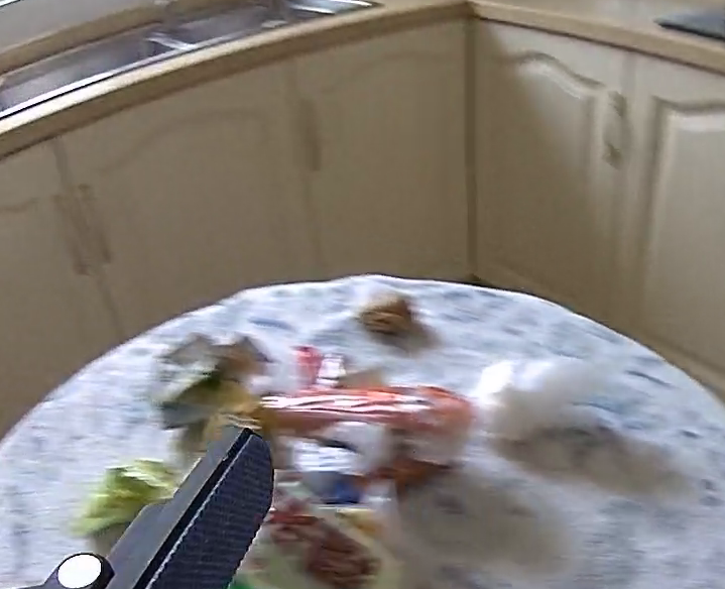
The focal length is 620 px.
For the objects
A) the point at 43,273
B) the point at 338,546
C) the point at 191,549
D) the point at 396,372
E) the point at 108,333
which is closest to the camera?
the point at 191,549

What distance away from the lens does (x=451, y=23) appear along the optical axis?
127.0 centimetres

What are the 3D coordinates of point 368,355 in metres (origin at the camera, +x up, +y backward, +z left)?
(-0.048, -0.500, -0.004)

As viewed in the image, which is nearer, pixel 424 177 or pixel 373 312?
pixel 373 312

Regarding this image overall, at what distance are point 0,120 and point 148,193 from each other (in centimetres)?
30.2

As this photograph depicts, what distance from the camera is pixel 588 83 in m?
1.12

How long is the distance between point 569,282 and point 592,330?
38.11 inches

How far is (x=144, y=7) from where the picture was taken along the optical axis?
137.6 centimetres

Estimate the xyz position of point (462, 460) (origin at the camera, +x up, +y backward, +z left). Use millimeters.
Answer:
(-110, -408, -63)

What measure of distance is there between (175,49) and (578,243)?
0.94m

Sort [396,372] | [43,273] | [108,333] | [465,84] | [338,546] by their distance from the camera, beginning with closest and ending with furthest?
[338,546] < [396,372] < [43,273] < [108,333] < [465,84]

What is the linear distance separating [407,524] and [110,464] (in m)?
0.23

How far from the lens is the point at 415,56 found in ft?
4.14

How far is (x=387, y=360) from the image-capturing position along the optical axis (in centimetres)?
49.4

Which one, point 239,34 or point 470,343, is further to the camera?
point 239,34

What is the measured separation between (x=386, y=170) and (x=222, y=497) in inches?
50.84

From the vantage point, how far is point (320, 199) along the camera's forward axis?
1277 mm

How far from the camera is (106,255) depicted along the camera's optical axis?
1.04 meters

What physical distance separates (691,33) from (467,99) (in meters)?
0.56

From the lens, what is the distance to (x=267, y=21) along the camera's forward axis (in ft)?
4.13

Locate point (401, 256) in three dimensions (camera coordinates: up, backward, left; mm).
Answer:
(88, -1497, -92)

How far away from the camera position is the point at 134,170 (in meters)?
1.01

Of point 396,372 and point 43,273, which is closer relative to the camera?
point 396,372
